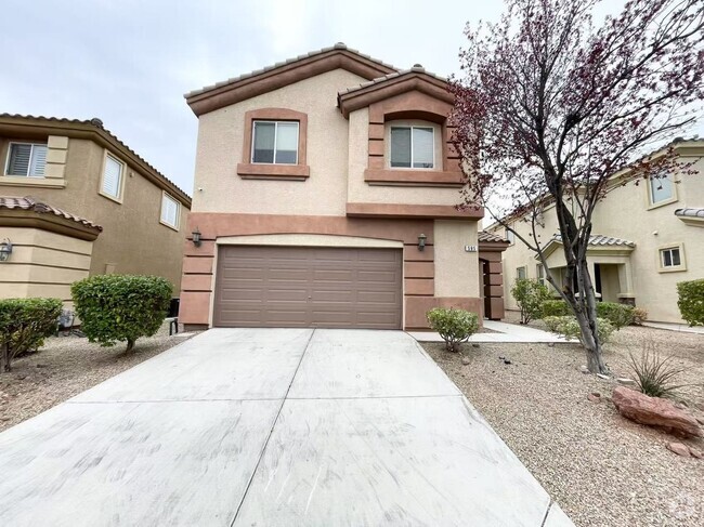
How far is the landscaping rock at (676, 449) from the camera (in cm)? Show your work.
Endpoints: (666, 443), (691, 456)
Real size ≈ 25.9 cm
Apparent size = √((691 − 666)² + (456 − 443)²) = 28 px
Focal length ≈ 290 px
Distance from the camera = focal length × real size / apparent size = 290 × 25.9 / 28 = 268.2 cm
